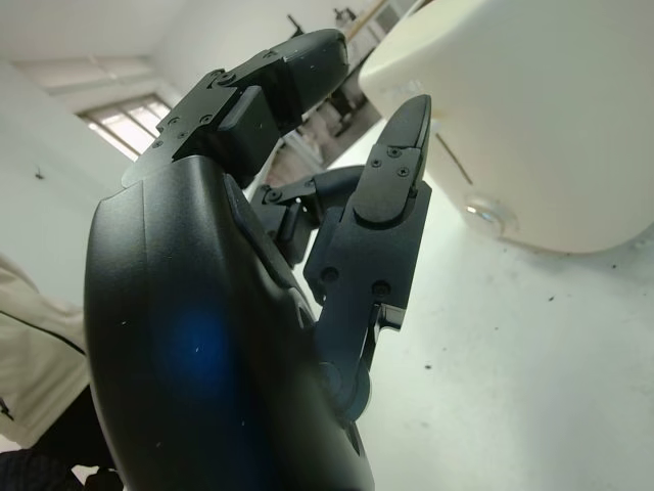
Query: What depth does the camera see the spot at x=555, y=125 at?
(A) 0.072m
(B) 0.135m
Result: B
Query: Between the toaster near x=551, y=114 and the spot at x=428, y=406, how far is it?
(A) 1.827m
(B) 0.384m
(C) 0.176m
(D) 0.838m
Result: C
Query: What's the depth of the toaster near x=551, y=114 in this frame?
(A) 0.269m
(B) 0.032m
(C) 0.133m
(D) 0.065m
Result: C
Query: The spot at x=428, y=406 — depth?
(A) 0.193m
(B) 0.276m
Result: A
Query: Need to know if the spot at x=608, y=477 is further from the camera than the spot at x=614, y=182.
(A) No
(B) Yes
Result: A
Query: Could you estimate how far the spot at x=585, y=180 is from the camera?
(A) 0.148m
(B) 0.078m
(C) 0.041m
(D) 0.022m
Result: A
